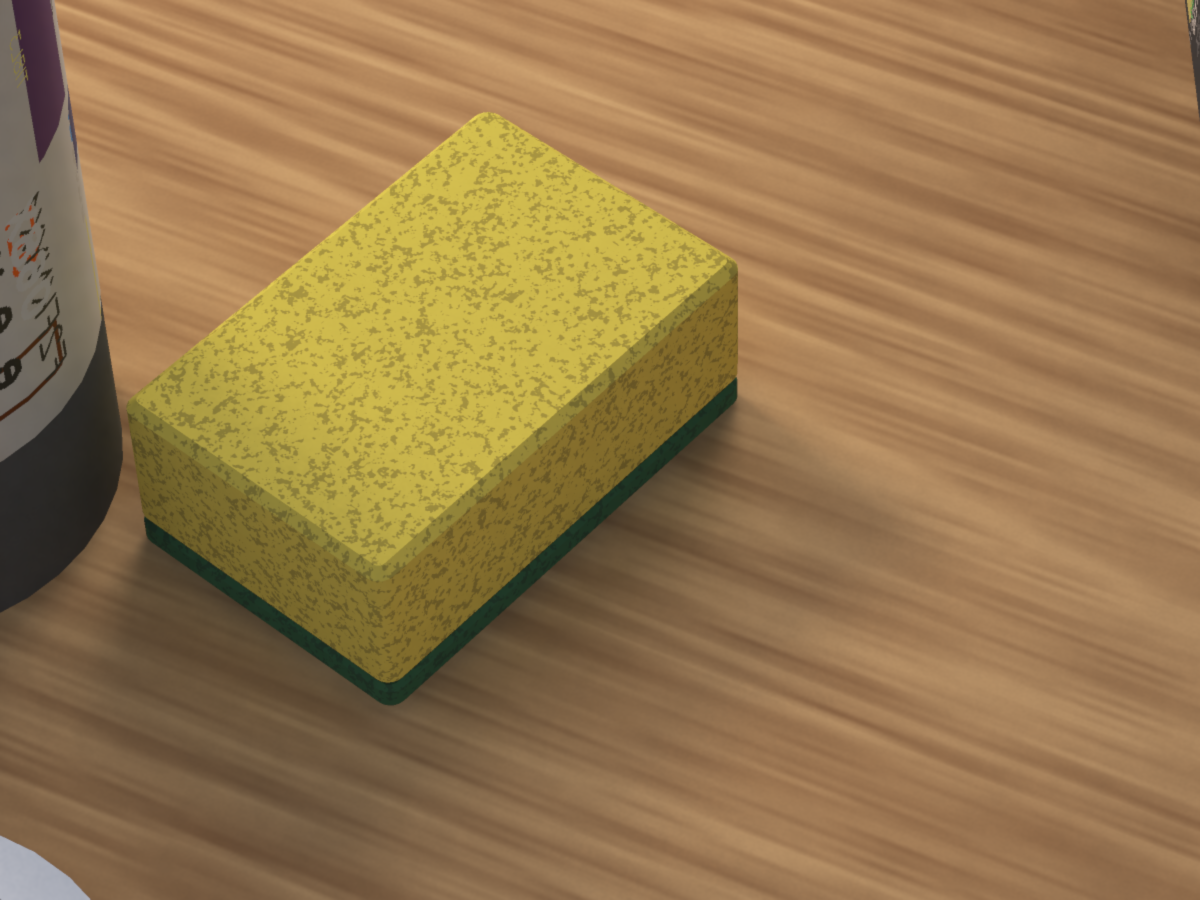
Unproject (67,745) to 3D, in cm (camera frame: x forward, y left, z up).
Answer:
(81.6, 9.8, -5.4)

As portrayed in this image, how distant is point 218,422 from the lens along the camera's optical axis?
81.4 centimetres

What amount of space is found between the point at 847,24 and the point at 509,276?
0.132m

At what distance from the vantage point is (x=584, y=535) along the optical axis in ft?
2.767

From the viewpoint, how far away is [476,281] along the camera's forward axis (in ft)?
2.739

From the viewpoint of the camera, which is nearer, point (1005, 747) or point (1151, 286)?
point (1005, 747)

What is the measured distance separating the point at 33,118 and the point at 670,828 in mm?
170

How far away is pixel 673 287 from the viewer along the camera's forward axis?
0.833 metres

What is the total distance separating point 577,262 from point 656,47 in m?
0.106

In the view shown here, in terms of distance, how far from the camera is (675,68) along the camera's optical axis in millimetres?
926

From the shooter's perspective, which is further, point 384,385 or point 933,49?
point 933,49

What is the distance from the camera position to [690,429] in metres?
0.856

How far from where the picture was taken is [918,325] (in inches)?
34.58

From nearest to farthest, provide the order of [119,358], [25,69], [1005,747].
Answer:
[25,69] → [1005,747] → [119,358]

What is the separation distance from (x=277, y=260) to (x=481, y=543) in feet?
0.352

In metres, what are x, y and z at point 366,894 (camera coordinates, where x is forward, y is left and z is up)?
(0.793, 0.042, -0.079)

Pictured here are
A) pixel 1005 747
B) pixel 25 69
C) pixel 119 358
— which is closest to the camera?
pixel 25 69

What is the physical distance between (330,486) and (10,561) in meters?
0.068

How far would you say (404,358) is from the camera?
82.3cm

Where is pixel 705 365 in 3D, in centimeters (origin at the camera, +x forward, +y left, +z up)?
(84.7, -2.0, 1.6)

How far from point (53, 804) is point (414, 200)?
135 mm

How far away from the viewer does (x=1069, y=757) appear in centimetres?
80.9

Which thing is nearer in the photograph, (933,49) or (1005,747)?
(1005,747)
